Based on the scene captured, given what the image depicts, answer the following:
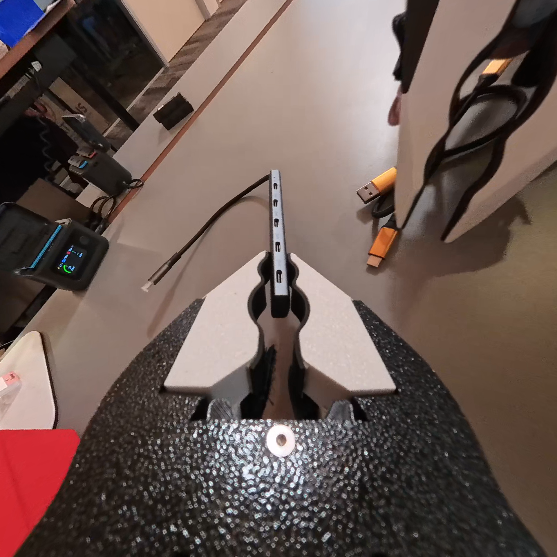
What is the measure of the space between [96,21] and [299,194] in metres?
4.18

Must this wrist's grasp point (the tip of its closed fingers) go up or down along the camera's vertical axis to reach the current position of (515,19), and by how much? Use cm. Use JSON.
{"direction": "up", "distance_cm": 9.7}

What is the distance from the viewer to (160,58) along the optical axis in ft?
9.87

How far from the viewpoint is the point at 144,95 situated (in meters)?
2.99

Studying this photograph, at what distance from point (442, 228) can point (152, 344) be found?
0.565 feet

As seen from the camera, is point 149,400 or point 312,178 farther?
point 312,178

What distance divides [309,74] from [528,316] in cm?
33.1

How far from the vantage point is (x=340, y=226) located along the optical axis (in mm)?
181

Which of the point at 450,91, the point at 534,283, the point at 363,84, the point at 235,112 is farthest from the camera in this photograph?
the point at 235,112

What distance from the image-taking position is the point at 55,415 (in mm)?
217

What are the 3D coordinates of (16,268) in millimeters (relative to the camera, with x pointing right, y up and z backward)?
(-295, 11, -263)

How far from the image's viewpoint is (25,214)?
0.900 ft

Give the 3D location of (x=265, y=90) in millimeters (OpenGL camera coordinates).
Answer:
(-17, 255, -317)

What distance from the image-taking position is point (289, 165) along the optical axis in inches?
9.21

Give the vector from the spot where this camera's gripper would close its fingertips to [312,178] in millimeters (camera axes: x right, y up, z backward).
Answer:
(31, 76, -62)

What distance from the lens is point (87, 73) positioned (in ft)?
4.39

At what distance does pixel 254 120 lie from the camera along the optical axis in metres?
0.29

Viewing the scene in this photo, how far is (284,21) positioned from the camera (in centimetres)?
38.6

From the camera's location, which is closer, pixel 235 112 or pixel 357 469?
pixel 357 469

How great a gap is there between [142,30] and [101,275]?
4099 mm

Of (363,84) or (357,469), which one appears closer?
(357,469)

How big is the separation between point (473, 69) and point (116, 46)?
4.29m

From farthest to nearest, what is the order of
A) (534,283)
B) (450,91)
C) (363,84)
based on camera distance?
(363,84) > (534,283) > (450,91)

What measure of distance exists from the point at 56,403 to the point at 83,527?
273 millimetres

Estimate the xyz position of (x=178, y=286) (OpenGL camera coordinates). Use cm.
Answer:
(-9.7, -0.8, -22.6)

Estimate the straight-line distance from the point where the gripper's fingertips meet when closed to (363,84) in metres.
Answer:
0.22

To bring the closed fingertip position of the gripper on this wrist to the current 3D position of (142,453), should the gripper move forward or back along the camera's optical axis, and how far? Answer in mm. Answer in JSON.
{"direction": "back", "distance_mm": 104}
